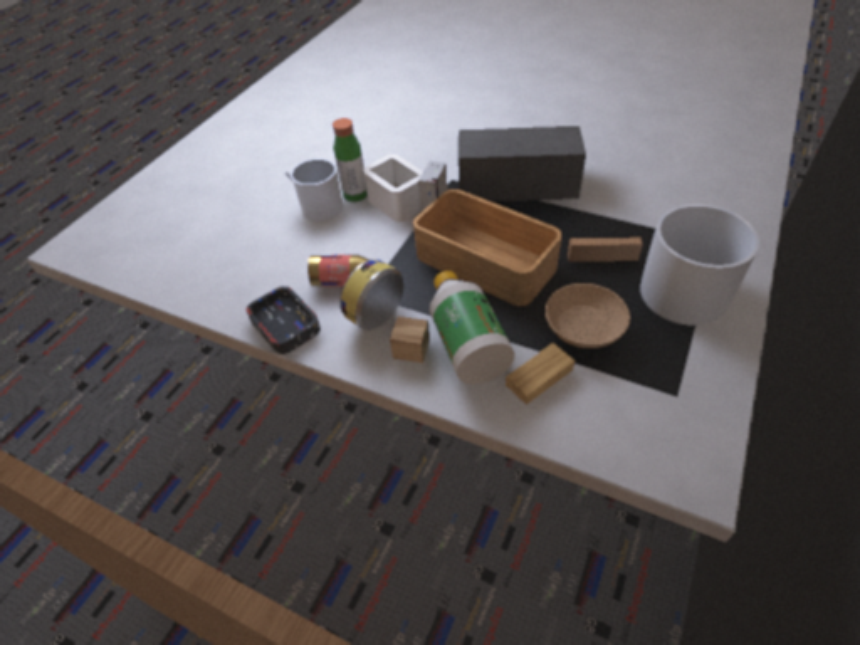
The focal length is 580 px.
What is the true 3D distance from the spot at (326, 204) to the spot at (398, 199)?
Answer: about 112 mm
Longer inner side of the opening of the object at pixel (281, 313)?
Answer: about 80 mm
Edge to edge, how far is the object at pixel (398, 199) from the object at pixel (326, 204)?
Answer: about 40 mm
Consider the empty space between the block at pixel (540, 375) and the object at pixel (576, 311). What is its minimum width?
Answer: about 11 mm
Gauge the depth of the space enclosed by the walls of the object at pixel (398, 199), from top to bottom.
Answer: about 47 mm
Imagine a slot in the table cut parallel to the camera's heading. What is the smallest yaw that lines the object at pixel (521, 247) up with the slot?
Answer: about 50°
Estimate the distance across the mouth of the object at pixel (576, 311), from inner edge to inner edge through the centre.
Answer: about 95 mm
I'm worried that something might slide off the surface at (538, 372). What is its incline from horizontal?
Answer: about 0°
